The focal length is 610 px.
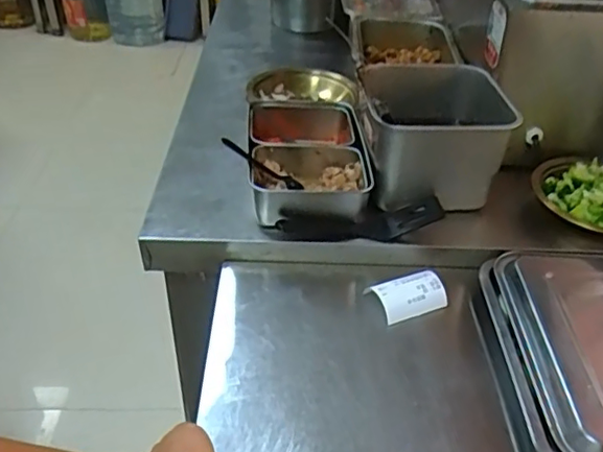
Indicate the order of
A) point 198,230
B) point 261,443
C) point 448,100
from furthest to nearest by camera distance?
1. point 448,100
2. point 198,230
3. point 261,443

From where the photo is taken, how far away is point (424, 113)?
80.2 cm

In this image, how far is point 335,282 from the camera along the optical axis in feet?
2.31

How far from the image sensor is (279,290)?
2.270 feet

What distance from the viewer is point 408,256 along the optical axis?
28.57 inches

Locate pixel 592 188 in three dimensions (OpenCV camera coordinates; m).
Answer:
(0.365, -0.047, 0.742)

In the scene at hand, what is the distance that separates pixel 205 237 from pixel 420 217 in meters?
0.25

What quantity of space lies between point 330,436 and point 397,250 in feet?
0.86

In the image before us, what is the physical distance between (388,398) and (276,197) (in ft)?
0.85

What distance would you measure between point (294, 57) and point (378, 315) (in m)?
0.74

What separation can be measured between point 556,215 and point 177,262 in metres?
0.49

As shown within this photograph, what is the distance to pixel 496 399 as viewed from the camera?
1.847ft

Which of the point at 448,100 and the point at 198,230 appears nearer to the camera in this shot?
the point at 198,230

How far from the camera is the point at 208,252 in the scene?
71.9 cm

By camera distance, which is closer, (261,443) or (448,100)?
(261,443)

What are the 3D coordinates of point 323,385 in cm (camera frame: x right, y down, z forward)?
(2.2, 15.5, 58.2)

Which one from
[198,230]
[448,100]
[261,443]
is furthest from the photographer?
[448,100]

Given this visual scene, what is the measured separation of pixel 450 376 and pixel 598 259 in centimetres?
26.9

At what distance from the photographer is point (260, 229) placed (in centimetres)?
73.0

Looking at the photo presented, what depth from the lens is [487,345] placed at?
0.61 metres

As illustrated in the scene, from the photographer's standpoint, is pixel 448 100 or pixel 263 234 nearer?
pixel 263 234

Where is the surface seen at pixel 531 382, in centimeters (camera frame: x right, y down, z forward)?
(22.0, 15.0, 55.8)

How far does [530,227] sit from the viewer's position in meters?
0.81
